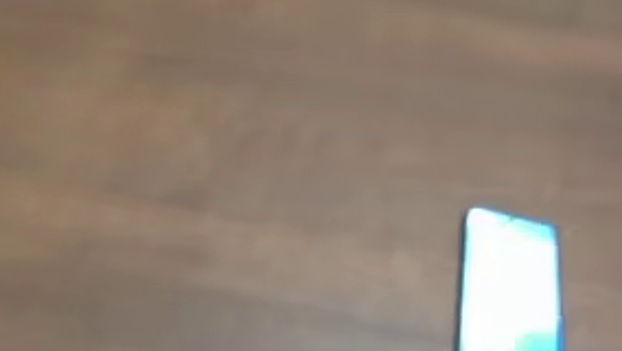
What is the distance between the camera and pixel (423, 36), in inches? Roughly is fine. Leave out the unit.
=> 32
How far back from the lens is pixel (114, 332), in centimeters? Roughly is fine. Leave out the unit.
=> 51
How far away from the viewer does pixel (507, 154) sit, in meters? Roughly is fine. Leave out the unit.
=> 0.72
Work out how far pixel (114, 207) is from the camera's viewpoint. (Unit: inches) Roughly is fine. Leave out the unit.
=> 23
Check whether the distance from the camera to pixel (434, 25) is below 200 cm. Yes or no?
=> Yes.
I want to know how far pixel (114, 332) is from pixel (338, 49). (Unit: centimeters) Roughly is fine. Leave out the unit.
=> 40
